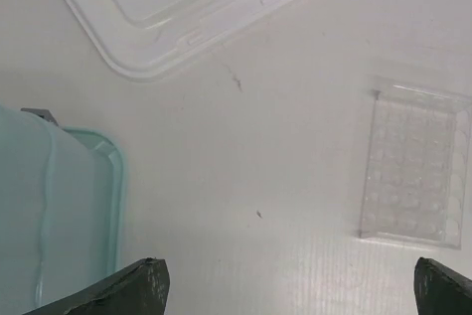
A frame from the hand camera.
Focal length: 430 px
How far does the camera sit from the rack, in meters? Approx. 0.387 metres
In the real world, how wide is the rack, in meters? Approx. 0.093 metres
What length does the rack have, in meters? Approx. 0.142 metres
